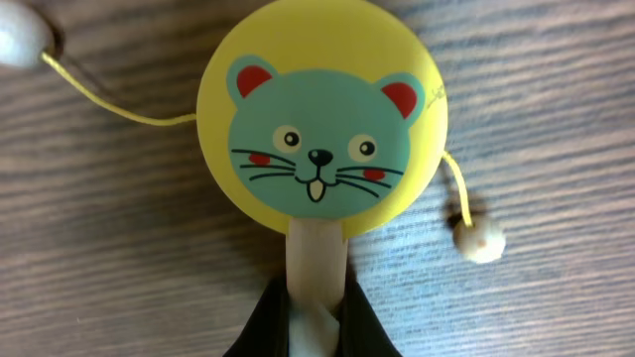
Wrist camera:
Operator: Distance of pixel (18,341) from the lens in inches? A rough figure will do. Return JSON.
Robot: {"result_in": 4}
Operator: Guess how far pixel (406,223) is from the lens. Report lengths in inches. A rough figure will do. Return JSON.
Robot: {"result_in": 3}
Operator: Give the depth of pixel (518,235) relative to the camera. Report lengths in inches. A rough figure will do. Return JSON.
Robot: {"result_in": 3}
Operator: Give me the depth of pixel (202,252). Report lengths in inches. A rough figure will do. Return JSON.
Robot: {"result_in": 4}
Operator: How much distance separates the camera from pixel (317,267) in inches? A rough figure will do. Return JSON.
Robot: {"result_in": 3}
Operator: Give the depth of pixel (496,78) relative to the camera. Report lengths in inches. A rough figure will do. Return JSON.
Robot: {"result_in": 3}
